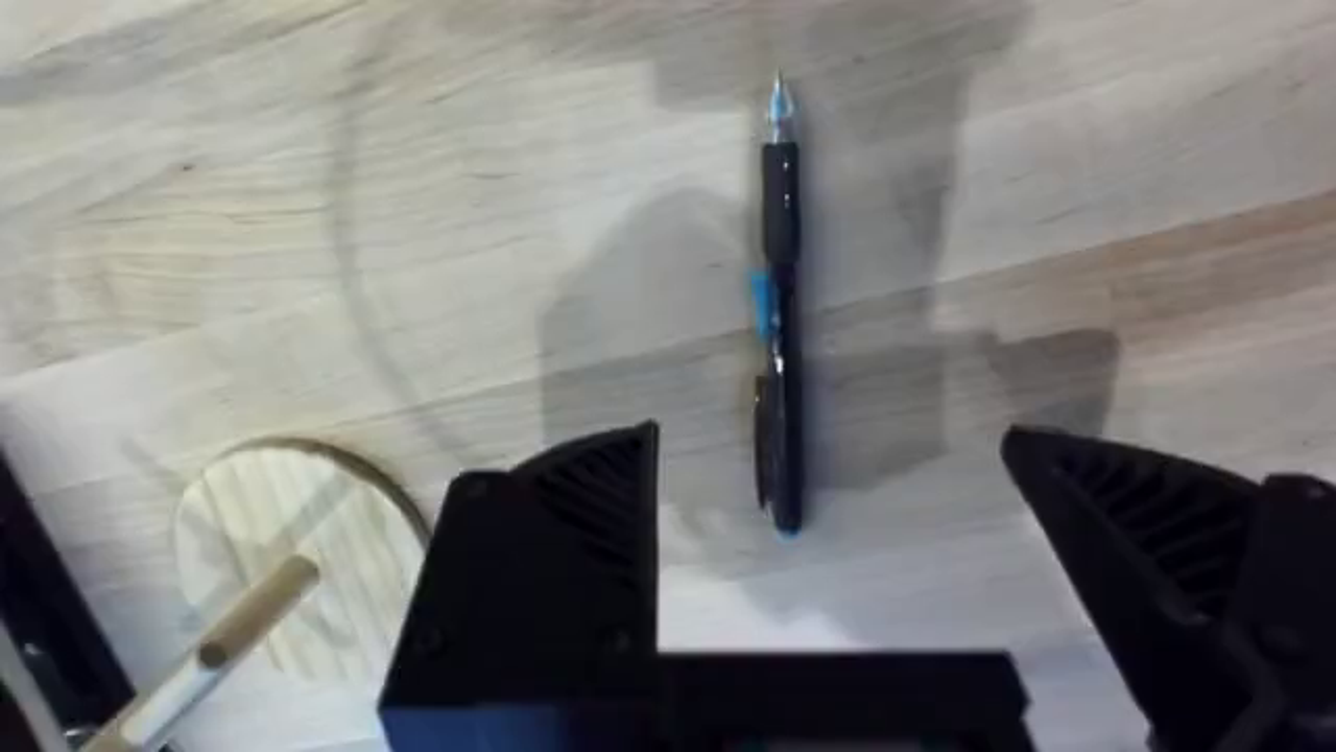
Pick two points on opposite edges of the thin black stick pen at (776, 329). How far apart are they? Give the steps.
Physical span: about 14.3 cm
Opposite edges: (773, 86), (780, 533)
Apparent span = sqrt((780 - 773)^2 + (533 - 86)^2) = 447 px
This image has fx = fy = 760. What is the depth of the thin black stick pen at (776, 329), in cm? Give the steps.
Depth = focal length * physical span / apparent span = 760 * 14.3 / 447 = 24.3 cm
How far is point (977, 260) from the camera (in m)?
0.23
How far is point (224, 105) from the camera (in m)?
0.24
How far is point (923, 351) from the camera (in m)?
0.24
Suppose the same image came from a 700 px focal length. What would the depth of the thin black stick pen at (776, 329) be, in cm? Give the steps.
Depth = focal length * physical span / apparent span = 700 * 14.3 / 447 = 22.4 cm
